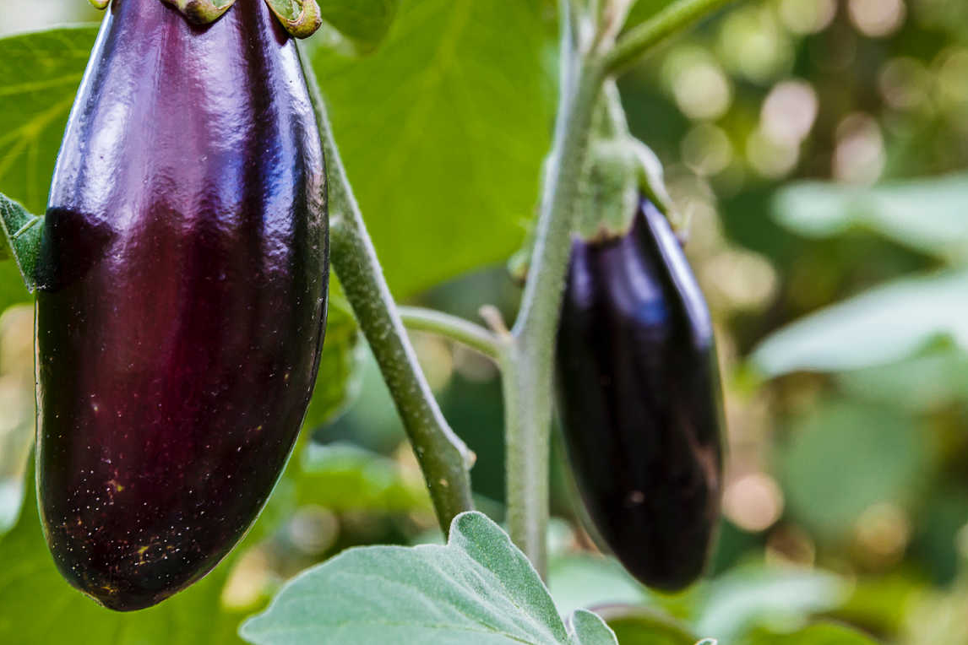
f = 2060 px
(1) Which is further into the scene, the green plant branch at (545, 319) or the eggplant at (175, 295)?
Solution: green plant branch
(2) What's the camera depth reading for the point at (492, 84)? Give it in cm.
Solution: 84
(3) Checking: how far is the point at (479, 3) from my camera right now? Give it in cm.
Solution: 82
